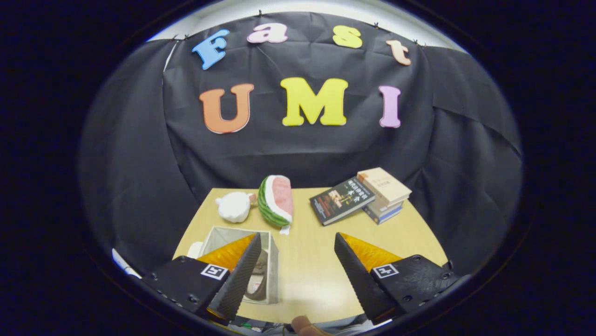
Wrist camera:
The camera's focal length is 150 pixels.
Query: Report the depth value at the white plush toy near (234, 206).
A: 57 cm
B: 255 cm
C: 120 cm
D: 27 cm
Result: A
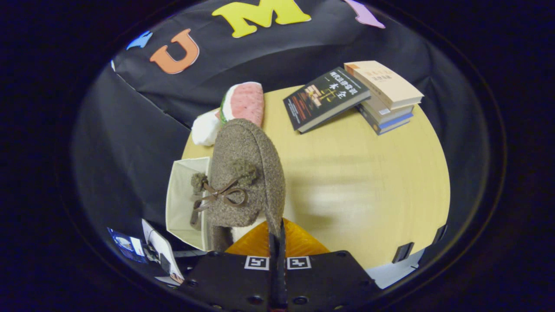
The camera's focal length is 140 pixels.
Query: Report the depth value at the cream matt fabric storage box near (184, 203).
A: 36 cm
B: 17 cm
Result: A
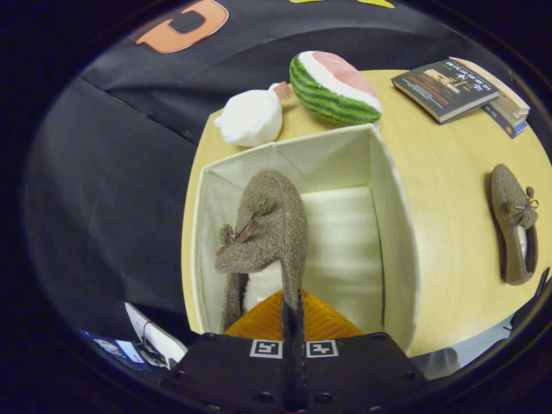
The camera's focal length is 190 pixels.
Query: Report the depth value at the white plush near (250, 118).
A: 32 cm
B: 22 cm
C: 46 cm
Result: A
